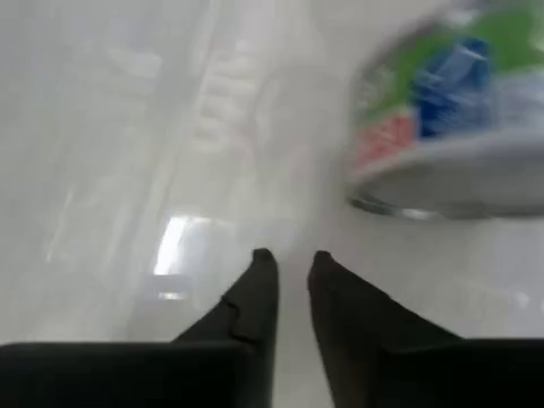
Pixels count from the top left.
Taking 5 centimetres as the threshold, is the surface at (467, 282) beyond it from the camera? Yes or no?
Yes.
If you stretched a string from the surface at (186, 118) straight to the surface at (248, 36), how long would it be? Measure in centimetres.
4.1 centimetres.
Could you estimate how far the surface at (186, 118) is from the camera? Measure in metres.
0.139 metres.
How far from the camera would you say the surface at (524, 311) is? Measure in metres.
0.135 metres.
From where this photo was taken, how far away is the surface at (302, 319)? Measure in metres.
0.132 metres.
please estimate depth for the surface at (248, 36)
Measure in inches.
5.7 inches.
